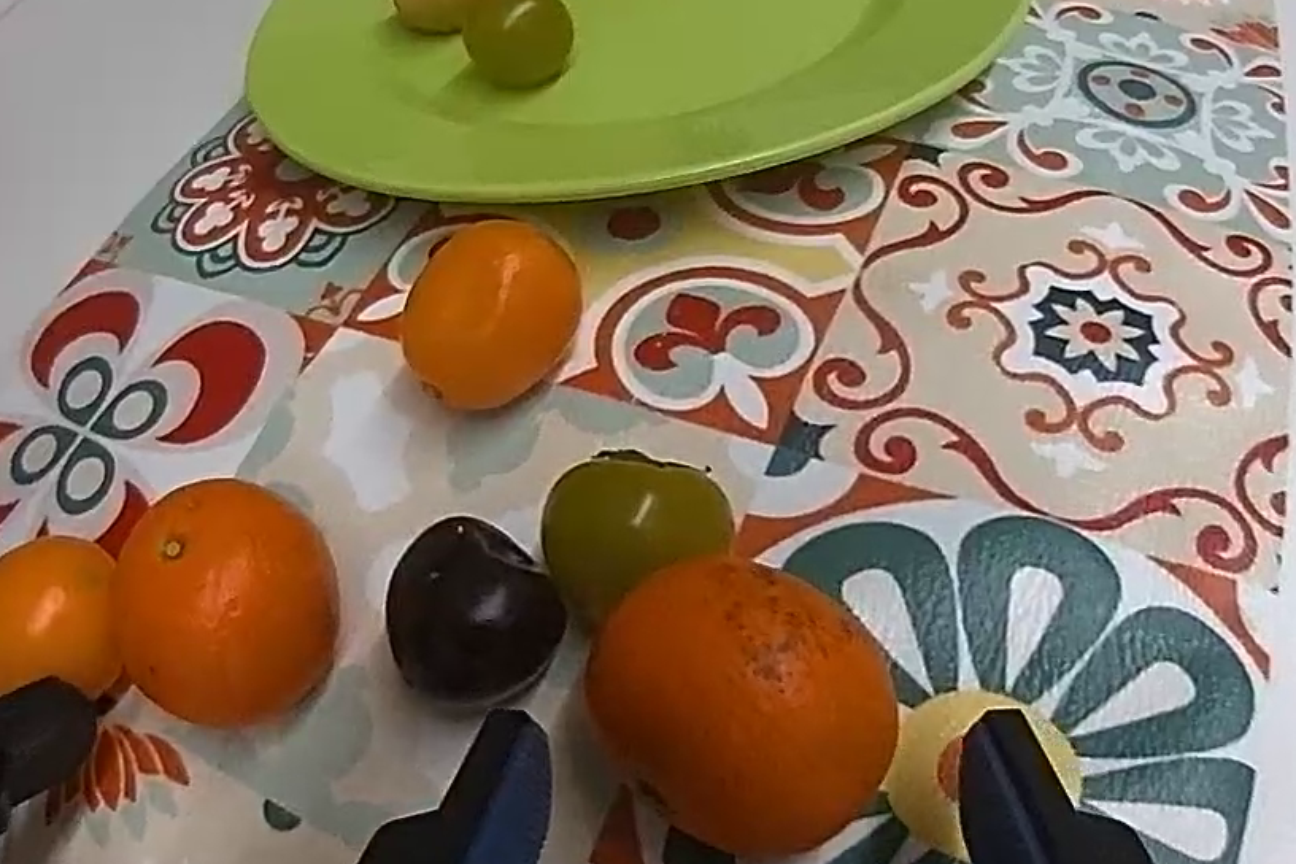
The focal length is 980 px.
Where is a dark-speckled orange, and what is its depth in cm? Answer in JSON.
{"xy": [742, 701], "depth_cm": 11.0}
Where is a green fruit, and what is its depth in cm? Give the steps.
Pixel: (634, 529)
Edge pixels: (549, 572), (705, 475)
Span in the image = sqrt((705 - 549)**2 + (572 - 475)**2) = 184 px
Actual span ~ 2.7 cm
Distance from the camera = focal length * actual span / span in the image = 980 * 2.7 / 184 = 14.4 cm
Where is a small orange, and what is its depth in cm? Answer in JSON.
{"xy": [43, 617], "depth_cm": 13.2}
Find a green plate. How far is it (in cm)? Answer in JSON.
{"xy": [821, 42], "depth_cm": 23.5}
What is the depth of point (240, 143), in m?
0.242
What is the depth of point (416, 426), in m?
0.180
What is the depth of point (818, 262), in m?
0.198
